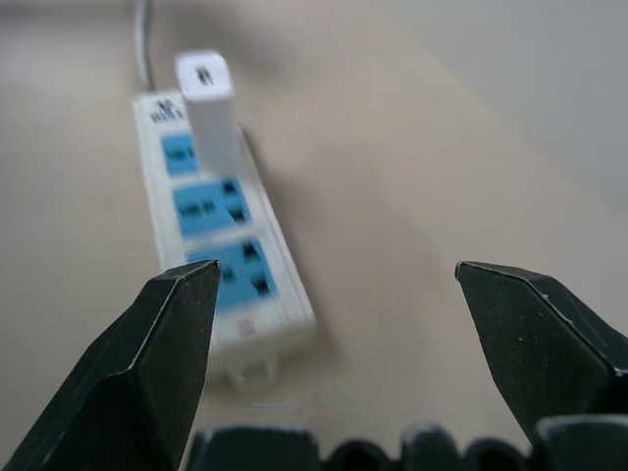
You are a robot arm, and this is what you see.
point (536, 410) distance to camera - 0.072m
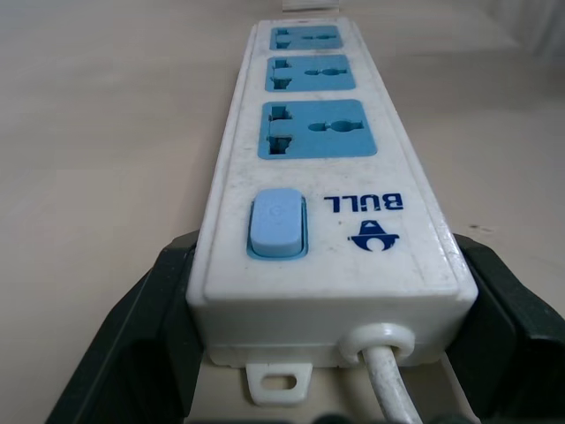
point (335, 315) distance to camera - 0.069m
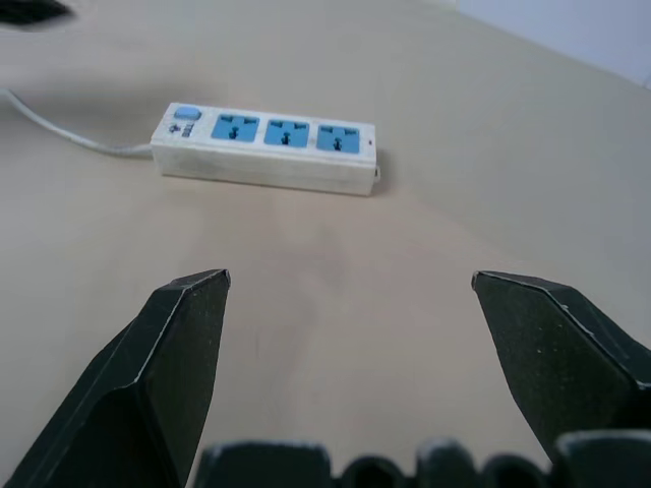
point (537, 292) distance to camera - 0.076m
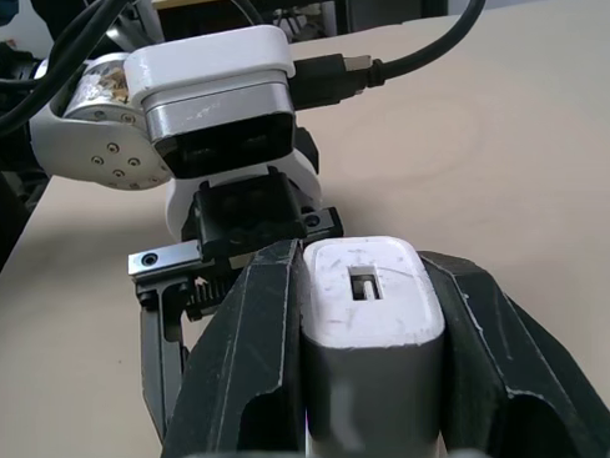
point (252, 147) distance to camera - 0.163m
